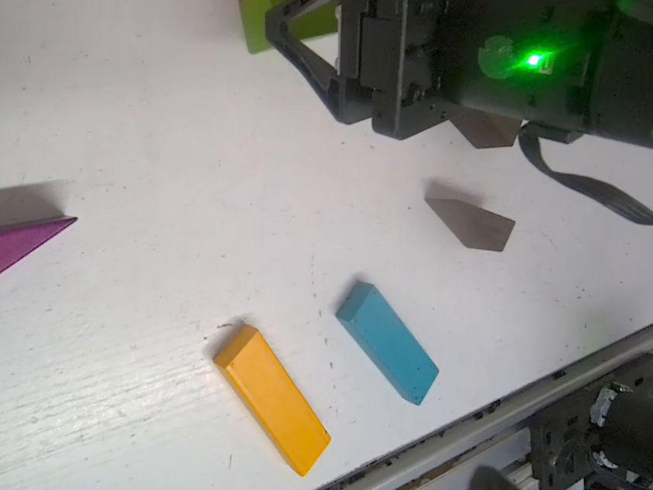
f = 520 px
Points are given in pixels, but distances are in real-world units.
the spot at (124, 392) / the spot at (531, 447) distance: 0.37 meters
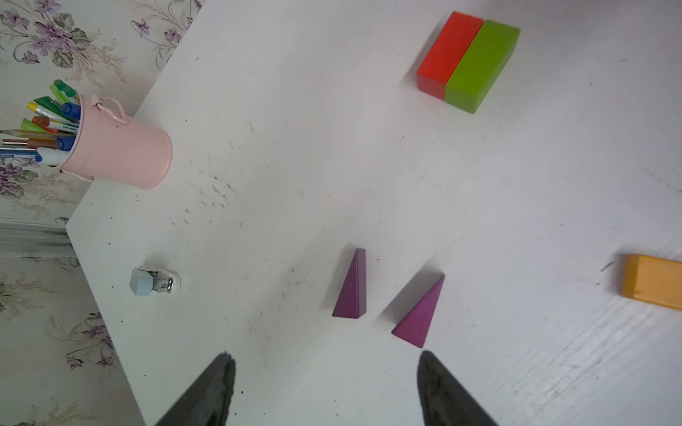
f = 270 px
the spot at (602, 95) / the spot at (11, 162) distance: 0.74 meters
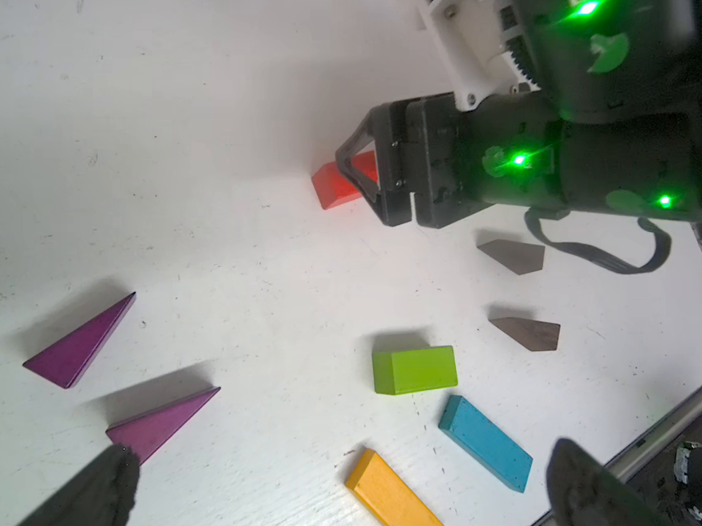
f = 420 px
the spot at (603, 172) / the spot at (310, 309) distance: 0.22 meters
